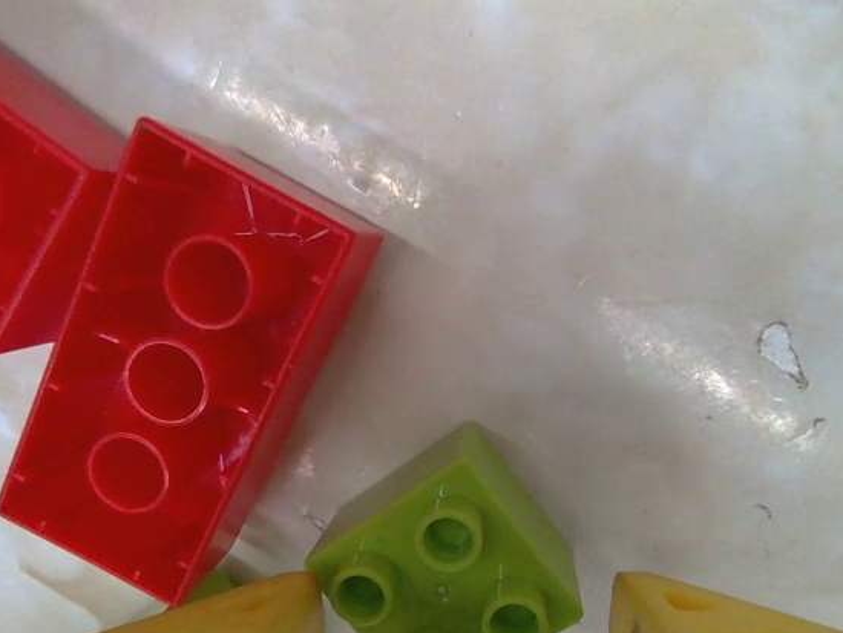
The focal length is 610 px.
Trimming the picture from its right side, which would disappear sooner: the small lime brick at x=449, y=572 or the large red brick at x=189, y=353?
the small lime brick

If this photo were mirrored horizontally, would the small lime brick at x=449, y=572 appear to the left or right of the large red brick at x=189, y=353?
left

